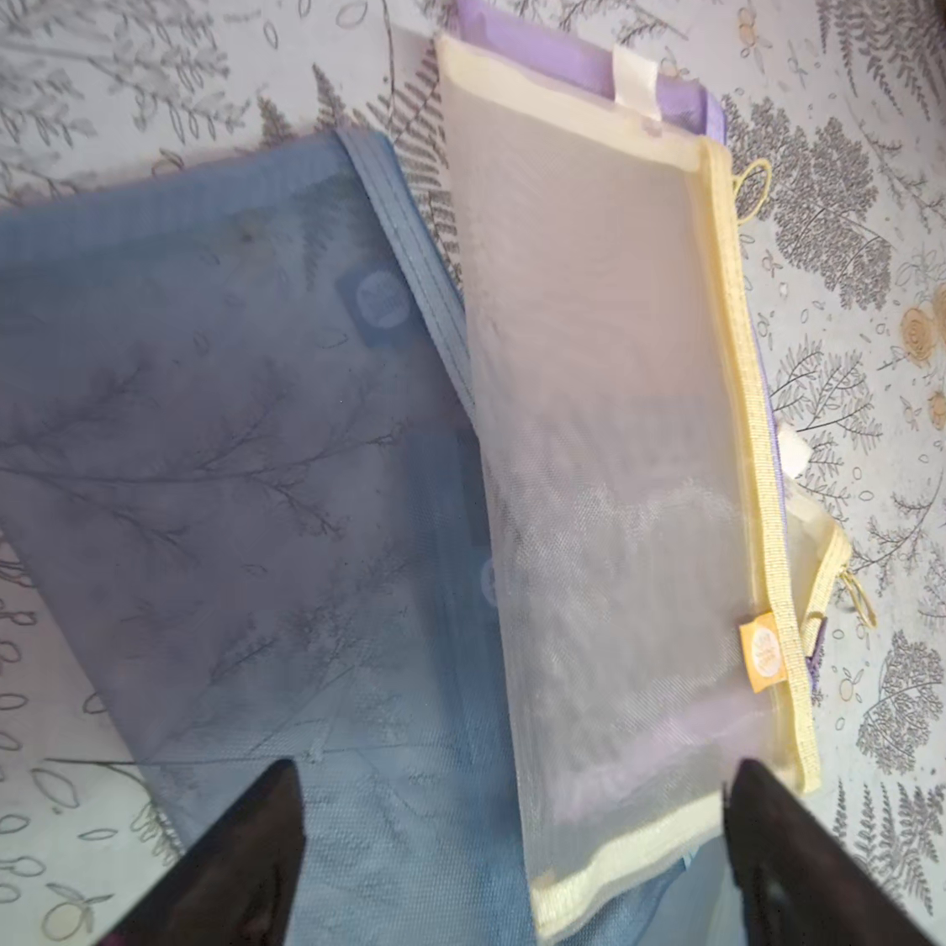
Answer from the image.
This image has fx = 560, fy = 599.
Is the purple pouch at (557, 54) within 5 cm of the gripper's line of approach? nope
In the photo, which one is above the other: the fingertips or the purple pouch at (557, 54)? the purple pouch at (557, 54)
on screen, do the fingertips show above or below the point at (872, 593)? below
